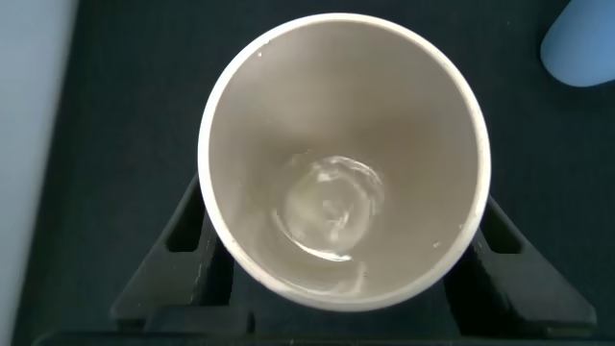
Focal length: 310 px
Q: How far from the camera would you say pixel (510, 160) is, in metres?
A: 0.22 metres
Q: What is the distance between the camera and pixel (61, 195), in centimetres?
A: 21 centimetres
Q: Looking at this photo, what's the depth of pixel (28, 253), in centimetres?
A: 20 centimetres
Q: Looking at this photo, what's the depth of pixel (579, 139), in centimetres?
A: 23 centimetres
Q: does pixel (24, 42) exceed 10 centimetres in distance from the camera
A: yes
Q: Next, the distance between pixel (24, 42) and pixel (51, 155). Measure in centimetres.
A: 8 centimetres
